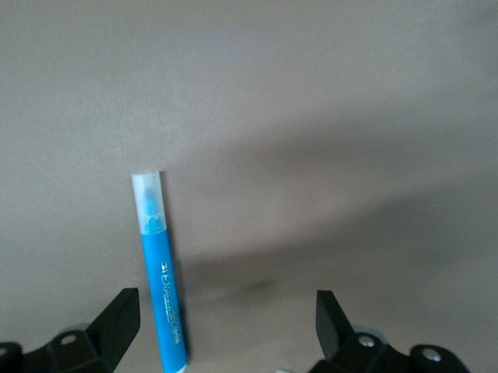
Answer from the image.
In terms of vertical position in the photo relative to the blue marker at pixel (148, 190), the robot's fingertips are further down.
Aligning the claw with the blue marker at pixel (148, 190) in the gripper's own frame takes 50 millimeters left and 56 millimeters up.
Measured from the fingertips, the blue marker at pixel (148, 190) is 78 millimeters away.
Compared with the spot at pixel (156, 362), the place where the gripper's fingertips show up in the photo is higher.
